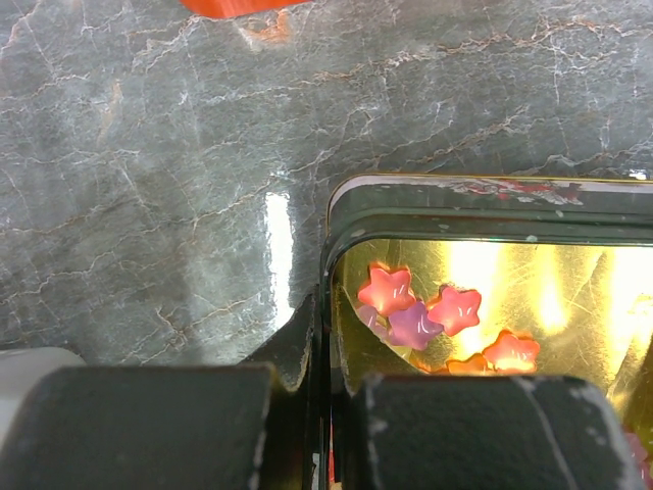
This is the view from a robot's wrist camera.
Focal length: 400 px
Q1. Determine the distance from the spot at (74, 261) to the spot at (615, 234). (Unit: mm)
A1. 220mm

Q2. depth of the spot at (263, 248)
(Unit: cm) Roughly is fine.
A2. 18cm

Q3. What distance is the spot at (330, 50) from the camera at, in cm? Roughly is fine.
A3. 16cm

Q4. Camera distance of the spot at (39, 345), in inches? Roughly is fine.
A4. 8in

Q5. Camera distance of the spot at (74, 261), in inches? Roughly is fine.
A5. 7in

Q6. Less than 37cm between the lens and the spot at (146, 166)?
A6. yes

